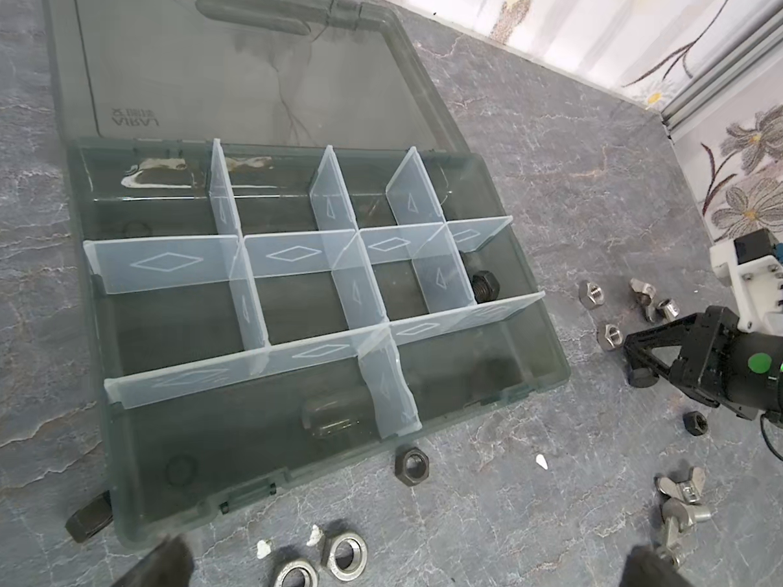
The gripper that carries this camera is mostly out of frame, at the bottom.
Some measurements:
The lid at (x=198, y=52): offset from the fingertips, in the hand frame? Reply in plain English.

Travel 0.158 meters left, 0.108 meters up and 0.332 meters forward.

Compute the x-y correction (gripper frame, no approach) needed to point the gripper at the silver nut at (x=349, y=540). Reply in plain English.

Aligning the claw with the silver nut at (x=349, y=540) in the gripper's own frame takes 0.031 meters left and 0.141 meters down.

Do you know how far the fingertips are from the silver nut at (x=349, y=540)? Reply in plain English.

0.184 meters, roughly.

